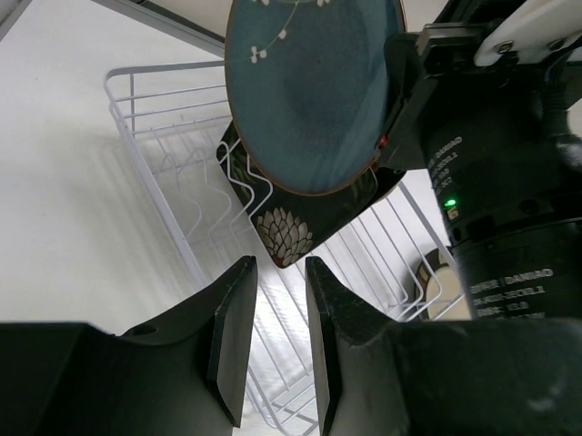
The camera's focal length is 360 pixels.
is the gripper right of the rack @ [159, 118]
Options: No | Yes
Yes

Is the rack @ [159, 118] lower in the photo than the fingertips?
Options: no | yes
no

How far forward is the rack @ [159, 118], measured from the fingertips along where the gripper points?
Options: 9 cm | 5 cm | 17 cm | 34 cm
34 cm

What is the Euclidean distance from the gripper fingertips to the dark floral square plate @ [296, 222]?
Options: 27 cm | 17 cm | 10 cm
27 cm

